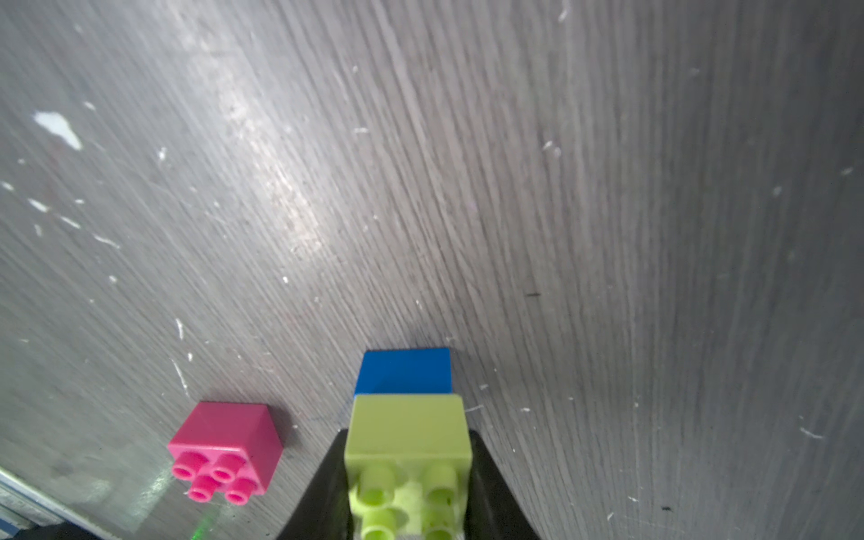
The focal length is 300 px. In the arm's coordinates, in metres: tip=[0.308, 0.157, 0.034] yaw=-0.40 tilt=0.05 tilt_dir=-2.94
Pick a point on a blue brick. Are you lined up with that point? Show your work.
Blue brick: at (404, 372)
Where the gripper would land: (418, 445)
Error right in the picture ≈ -0.005 m
Error up in the picture ≈ 0.013 m
Picture right, in the arm's axes = (cos(yaw), sin(yaw)) = (cos(-0.40), sin(-0.40)) = (0.921, -0.389)
Picture up, in the arm's axes = (-sin(yaw), cos(yaw)) = (0.389, 0.921)
Move = error right * picture right + error up * picture up = -0.005 * (0.921, -0.389) + 0.013 * (0.389, 0.921) = (0.000, 0.014) m
Goal = tip + move = (0.308, 0.157) + (0.000, 0.014) = (0.308, 0.171) m
Length of the move = sqrt(0.000^2 + 0.014^2) = 0.014 m
Lined up (within 0.02 m)? 0.014 < 0.02, so yes
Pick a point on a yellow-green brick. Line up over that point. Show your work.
Yellow-green brick: at (406, 421)
Where the gripper would land: (418, 445)
Error right in the picture ≈ -0.003 m
Error up in the picture ≈ 0.015 m
Picture right, in the arm's axes = (cos(yaw), sin(yaw)) = (cos(-0.40), sin(-0.40)) = (0.921, -0.389)
Picture up, in the arm's axes = (-sin(yaw), cos(yaw)) = (0.389, 0.921)
Move = error right * picture right + error up * picture up = -0.003 * (0.921, -0.389) + 0.015 * (0.389, 0.921) = (0.003, 0.015) m
Goal = tip + move = (0.308, 0.157) + (0.003, 0.015) = (0.311, 0.172) m
Length of the move = sqrt(0.003^2 + 0.015^2) = 0.015 m
Lined up before moving (within 0.02 m)? 0.015 < 0.02, so yes
